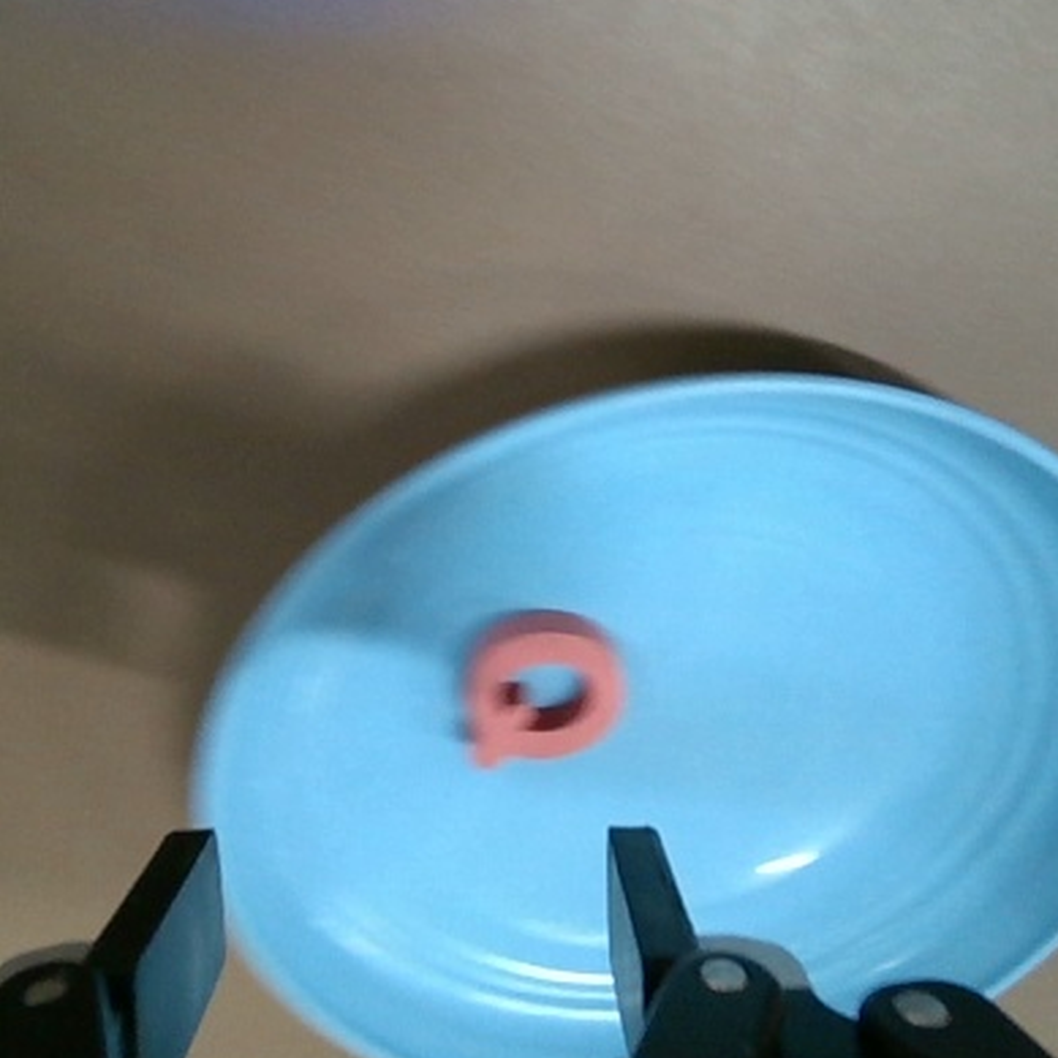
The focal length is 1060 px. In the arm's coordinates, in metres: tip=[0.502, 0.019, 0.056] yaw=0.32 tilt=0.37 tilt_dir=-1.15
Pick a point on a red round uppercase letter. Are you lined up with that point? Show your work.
Red round uppercase letter: pixel (545, 684)
Going straight down, the gripper lands at: (413, 667)
Error right in the image ≈ 0.026 m
Error up in the image ≈ -0.005 m
Image right, in the arm's axes = (cos(yaw), sin(yaw)) = (cos(0.32), sin(0.32)) = (0.949, 0.315)
Image up, in the arm's axes = (-sin(yaw), cos(yaw)) = (-0.315, 0.949)
Move = error right * image right + error up * image up = 0.026 * (0.949, 0.315) + (-0.005) * (-0.315, 0.949) = (0.026, 0.003) m
New position = tip + move = (0.502, 0.019) + (0.026, 0.003) = (0.528, 0.022) m
Distance to move = sqrt(0.026^2 + 0.003^2) = 0.026 m
Lined up (within 0.02 m)? 0.026 >= 0.02, so no
